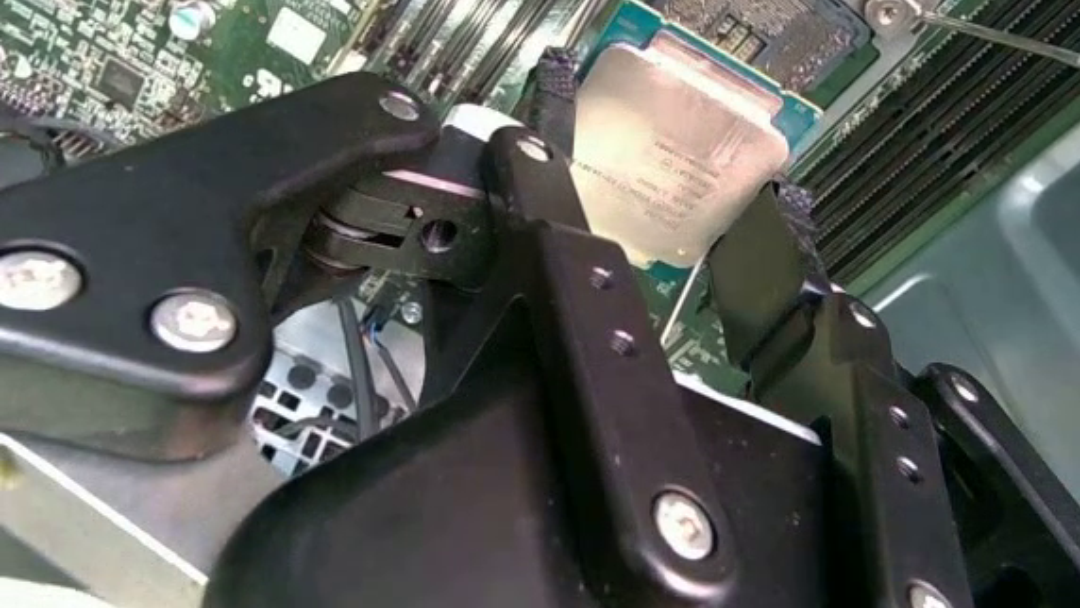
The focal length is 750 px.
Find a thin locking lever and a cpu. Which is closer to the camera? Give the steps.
Thin locking lever: at (1058, 50), depth ≈ 18.0 cm
Cpu: at (684, 135), depth ≈ 14.3 cm
Compare the depths: 14.3 < 18.0
Closer: cpu
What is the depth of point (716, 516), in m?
0.064
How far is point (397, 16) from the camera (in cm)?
19.6
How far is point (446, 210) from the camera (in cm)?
10.3
